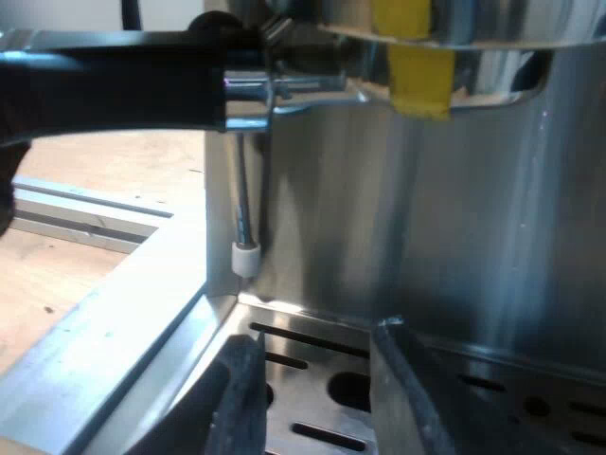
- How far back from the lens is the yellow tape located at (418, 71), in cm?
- 13.6cm.
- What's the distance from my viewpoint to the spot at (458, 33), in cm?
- 11.3cm.
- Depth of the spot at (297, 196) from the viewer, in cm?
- 25.4cm.
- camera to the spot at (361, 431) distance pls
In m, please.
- 0.223m.
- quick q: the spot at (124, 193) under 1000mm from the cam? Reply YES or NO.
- YES.
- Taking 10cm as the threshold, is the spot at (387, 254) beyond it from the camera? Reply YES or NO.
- YES.
